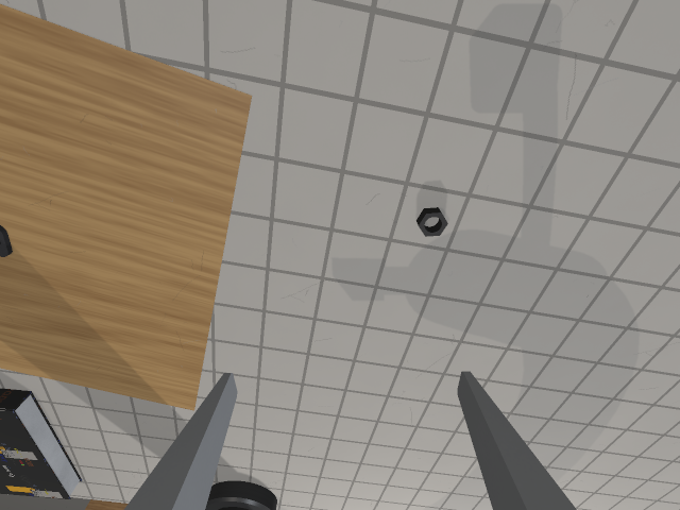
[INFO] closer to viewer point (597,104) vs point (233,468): point (597,104)
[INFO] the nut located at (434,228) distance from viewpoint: 21.3 cm
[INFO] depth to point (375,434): 33.9 cm
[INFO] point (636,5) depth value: 15.6 cm
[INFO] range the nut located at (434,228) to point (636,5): 14.0 cm
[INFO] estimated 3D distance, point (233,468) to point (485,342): 31.7 cm
